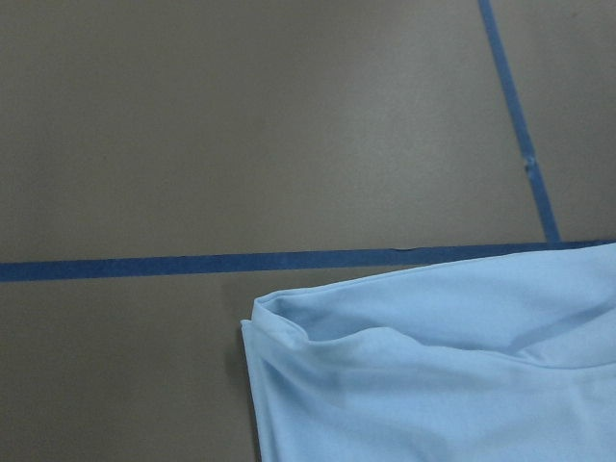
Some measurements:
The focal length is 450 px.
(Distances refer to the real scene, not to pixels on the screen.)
Operator: The point at (x=458, y=137) to the point at (x=459, y=272), how far?
Robot: About 9.8 cm.
Operator: Which is at a greater distance from the camera, the point at (x=458, y=137) or the point at (x=140, y=294)?
Robot: The point at (x=458, y=137).
Operator: Next: the point at (x=408, y=89) or the point at (x=300, y=370), which is closer to the camera?
Robot: The point at (x=300, y=370).
Operator: Tell me whether the point at (x=431, y=67) is closer to the camera than the point at (x=459, y=272).
Robot: No.
Operator: The point at (x=189, y=135) is how far from the camera?
Robot: About 26.7 cm.
Operator: How much distance lies between the point at (x=300, y=370) and the point at (x=431, y=67), point to point?
Robot: About 22.0 cm.
Operator: Not the pixel distance, the real one: how far is the point at (x=408, y=89) from the point at (x=189, y=135)?
Robot: About 14.6 cm.
